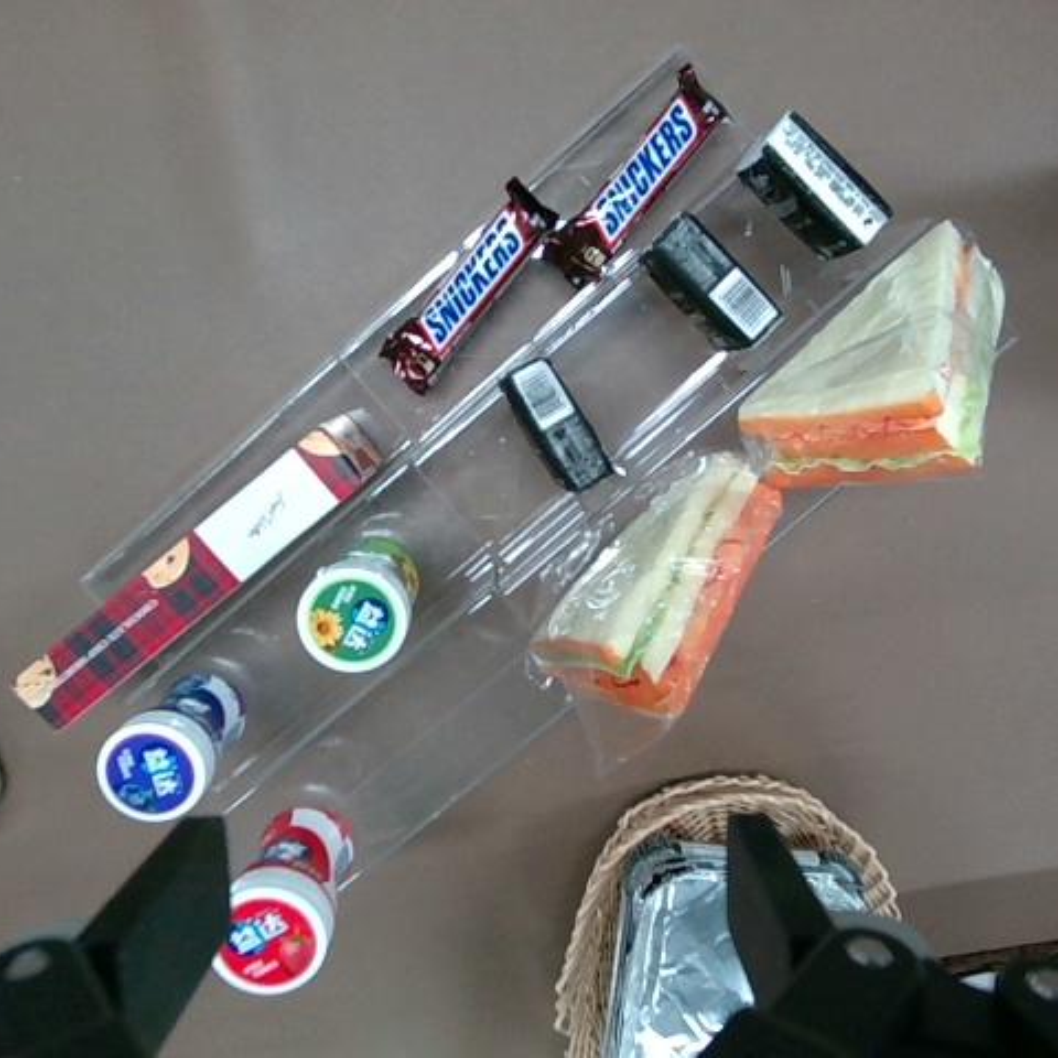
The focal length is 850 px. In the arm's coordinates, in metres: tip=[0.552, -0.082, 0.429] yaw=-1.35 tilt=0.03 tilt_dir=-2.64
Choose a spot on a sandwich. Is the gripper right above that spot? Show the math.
Sandwich: pixel (657, 583)
Spot straight below the gripper: (522, 509)
Offset right in the picture ≈ 0.062 m
Offset up in the picture ≈ -0.005 m
Picture right, in the arm's axes = (cos(yaw), sin(yaw)) = (cos(-1.35), sin(-1.35)) = (0.219, -0.976)
Picture up, in the arm's axes = (-sin(yaw), cos(yaw)) = (0.976, 0.219)
Move = offset right × picture right + offset up × picture up = 0.062 × (0.219, -0.976) + (-0.005) × (0.976, 0.219) = (0.009, -0.062) m
Target = tip + move = (0.552, -0.082) + (0.009, -0.062) = (0.561, -0.144) m
Length of the move = √(0.009² + (-0.062)²) = 0.063 m
Lined up (within 0.02 m)? 0.063 ≥ 0.02, so no
